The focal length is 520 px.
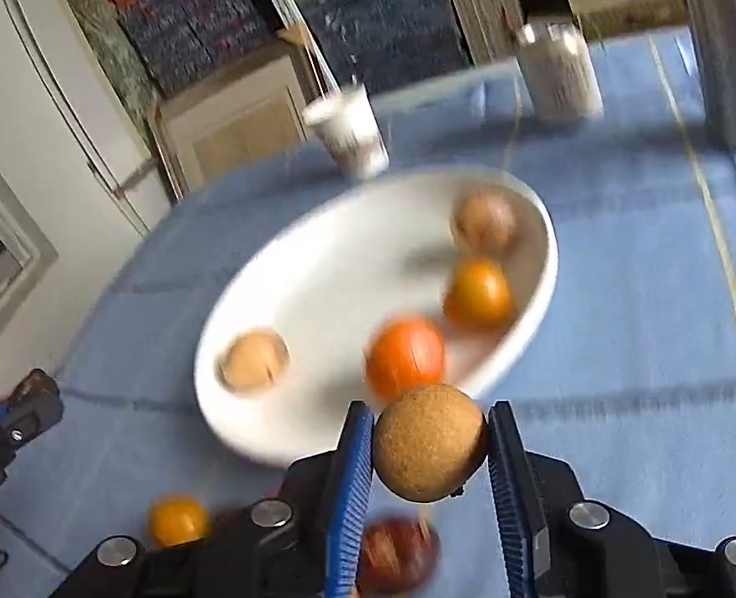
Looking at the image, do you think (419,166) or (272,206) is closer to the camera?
(419,166)

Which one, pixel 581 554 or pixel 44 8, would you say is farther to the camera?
pixel 44 8

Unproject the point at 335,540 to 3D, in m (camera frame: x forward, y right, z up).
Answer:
(0.074, -0.006, -0.037)

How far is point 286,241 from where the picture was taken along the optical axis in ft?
1.404

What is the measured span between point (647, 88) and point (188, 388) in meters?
0.499

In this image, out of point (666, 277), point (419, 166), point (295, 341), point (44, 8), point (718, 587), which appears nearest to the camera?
point (718, 587)

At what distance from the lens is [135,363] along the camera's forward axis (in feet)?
1.563

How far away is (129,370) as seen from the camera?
0.473m

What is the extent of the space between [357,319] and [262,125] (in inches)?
47.66

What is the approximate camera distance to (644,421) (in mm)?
209

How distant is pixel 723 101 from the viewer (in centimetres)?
29.0

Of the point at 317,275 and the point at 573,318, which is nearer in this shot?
the point at 573,318

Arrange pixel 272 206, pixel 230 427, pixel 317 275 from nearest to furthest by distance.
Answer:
pixel 230 427
pixel 317 275
pixel 272 206

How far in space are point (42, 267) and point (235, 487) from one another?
1.346 m

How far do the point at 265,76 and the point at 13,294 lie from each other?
950 mm

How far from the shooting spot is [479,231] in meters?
0.309

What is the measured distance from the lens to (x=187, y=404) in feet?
1.276

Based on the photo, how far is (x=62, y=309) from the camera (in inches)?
52.35

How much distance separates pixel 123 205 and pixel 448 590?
5.365ft

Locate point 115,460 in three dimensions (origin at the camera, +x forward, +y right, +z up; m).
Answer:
(0.380, -0.212, -0.133)

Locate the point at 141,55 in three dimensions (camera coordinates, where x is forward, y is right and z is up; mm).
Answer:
(1542, -812, 830)

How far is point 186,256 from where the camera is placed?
607 millimetres
